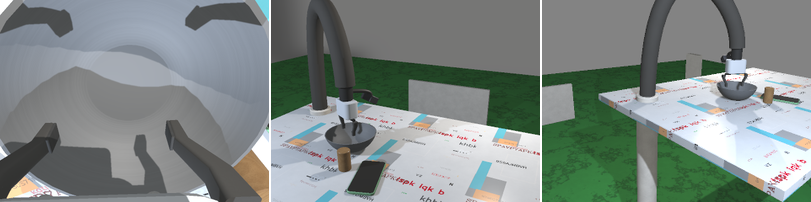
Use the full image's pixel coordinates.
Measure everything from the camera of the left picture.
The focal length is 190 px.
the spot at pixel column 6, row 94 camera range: 111mm
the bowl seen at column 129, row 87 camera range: 160mm
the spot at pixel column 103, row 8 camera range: 110mm
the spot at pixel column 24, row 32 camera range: 95mm
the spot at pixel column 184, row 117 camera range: 169mm
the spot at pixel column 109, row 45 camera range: 139mm
